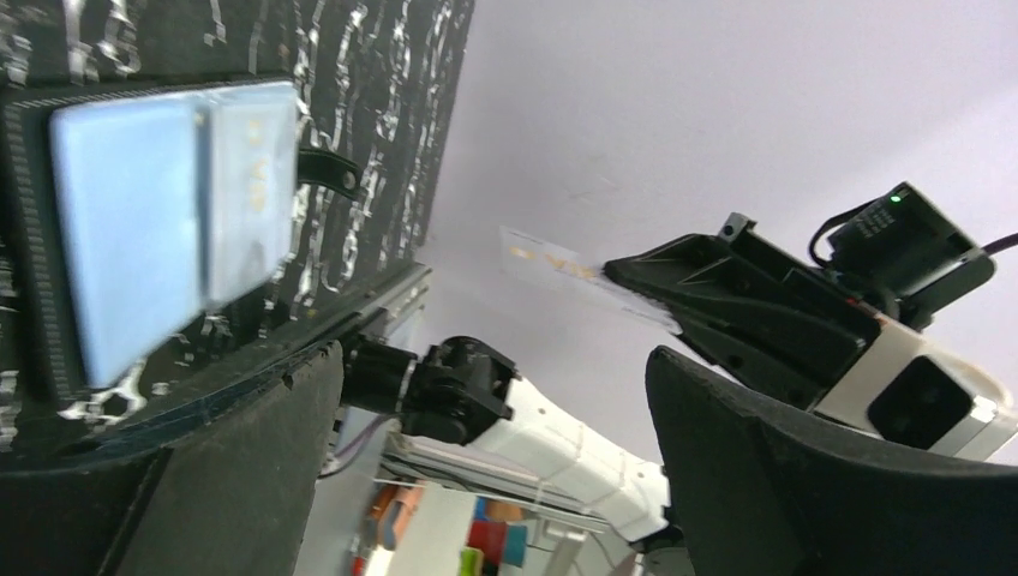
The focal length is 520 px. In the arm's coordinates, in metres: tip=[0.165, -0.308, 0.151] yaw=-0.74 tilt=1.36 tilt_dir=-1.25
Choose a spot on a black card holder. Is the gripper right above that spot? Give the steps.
Black card holder: at (30, 219)
Spot straight below the gripper: (64, 246)
Offset right in the picture ≈ 0.005 m, after correcting for the viewing angle (in raw pixels, the point is left of the landing spot)
Offset up in the picture ≈ 0.010 m
Picture right, in the arm's axes = (cos(yaw), sin(yaw)) = (cos(-0.74), sin(-0.74)) = (0.738, -0.674)
Picture up, in the arm's axes = (-sin(yaw), cos(yaw)) = (0.674, 0.738)
Move = offset right × picture right + offset up × picture up = 0.005 × (0.738, -0.674) + 0.010 × (0.674, 0.738) = (0.010, 0.004) m
Target = tip + move = (0.165, -0.308) + (0.010, 0.004) = (0.175, -0.304) m
Distance to move = √(0.010² + 0.004²) = 0.011 m
Lined up (within 0.02 m)? 0.011 < 0.02, so yes
